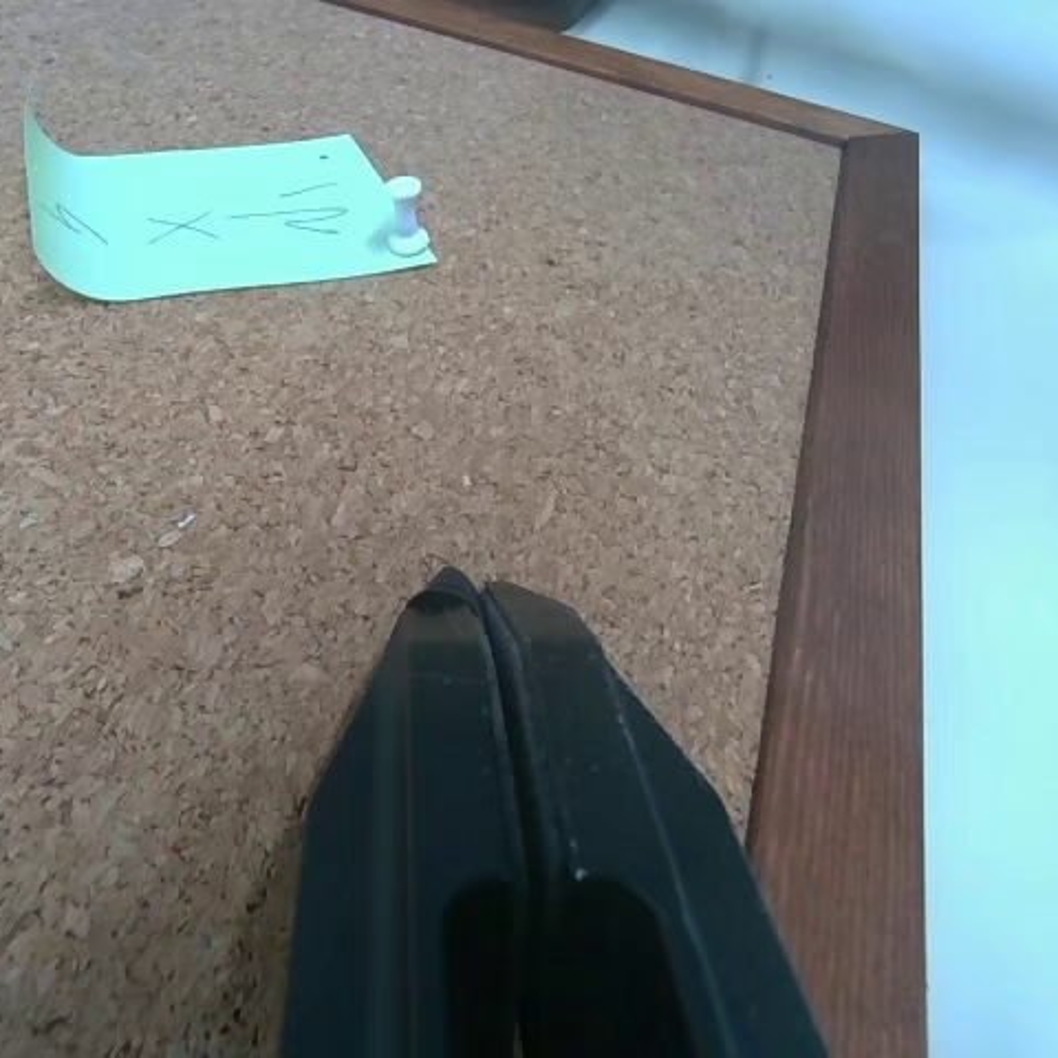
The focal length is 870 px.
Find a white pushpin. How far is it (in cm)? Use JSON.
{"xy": [408, 219], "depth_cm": 15.6}
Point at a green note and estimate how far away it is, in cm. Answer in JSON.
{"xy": [199, 210], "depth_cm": 16.2}
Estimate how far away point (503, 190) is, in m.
0.181
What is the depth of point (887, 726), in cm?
10.4
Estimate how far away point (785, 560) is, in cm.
12.1
